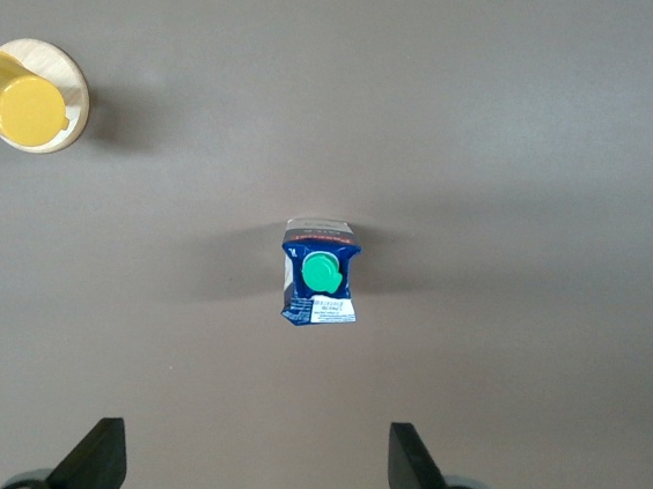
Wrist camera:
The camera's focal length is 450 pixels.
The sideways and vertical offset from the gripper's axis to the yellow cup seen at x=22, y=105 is 23cm to the left and 20cm up.
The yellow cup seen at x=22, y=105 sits 40cm from the gripper's fingertips.
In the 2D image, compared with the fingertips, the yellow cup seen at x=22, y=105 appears higher.
